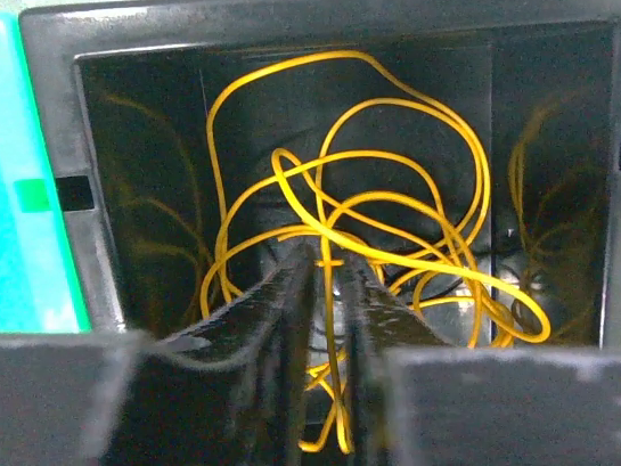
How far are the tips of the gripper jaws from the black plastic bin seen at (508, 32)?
About 82 mm
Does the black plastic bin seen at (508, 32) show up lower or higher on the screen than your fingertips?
Higher
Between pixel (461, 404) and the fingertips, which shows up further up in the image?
The fingertips
